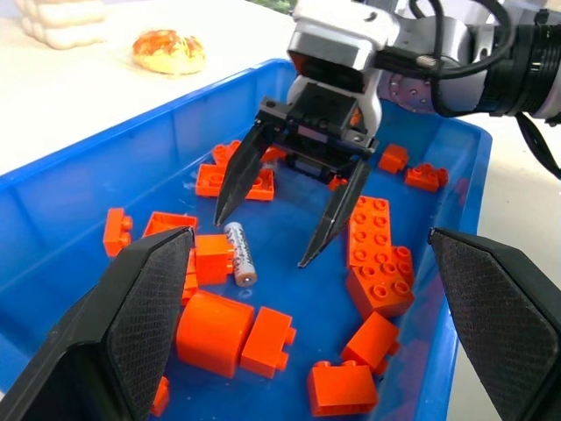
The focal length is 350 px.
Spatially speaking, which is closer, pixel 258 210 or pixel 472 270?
pixel 472 270

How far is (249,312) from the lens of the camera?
17.6cm

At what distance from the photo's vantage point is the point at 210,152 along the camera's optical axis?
1.045 ft

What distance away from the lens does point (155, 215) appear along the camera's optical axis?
0.771 feet

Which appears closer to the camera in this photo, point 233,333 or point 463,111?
point 233,333

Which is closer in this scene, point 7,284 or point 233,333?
point 233,333

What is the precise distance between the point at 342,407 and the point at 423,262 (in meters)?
0.126

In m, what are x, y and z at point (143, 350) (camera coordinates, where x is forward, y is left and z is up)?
(0.068, 0.027, -0.027)

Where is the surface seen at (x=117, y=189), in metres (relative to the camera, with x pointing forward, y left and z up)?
(0.242, 0.115, 0.017)

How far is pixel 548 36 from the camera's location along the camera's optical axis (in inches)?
8.47

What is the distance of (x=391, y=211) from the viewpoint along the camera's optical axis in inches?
11.58

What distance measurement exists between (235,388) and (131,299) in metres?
0.131

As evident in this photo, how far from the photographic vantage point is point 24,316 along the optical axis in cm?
18.8

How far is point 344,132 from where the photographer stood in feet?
0.652

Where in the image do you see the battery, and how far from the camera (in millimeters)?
(238, 264), 216 millimeters

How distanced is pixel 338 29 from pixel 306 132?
0.063m

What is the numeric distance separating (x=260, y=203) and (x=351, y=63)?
0.475 ft

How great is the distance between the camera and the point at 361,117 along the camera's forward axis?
8.47 inches
